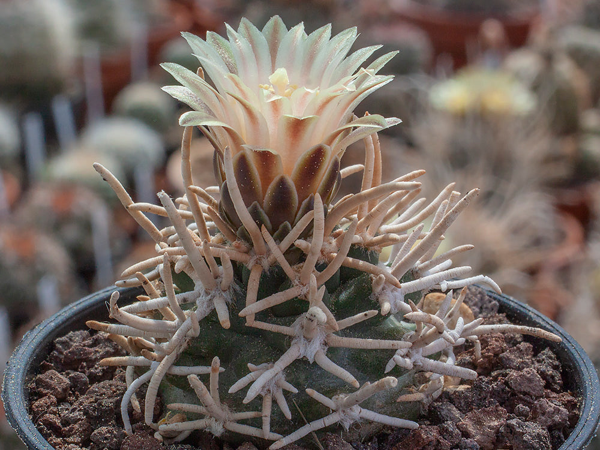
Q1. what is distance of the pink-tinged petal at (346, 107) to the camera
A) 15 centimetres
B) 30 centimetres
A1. A

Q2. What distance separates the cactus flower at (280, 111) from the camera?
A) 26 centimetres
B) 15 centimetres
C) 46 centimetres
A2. B

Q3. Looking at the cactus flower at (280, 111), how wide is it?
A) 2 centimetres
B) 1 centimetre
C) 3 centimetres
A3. C

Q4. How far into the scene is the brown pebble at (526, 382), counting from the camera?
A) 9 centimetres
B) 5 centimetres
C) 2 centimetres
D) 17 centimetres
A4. D

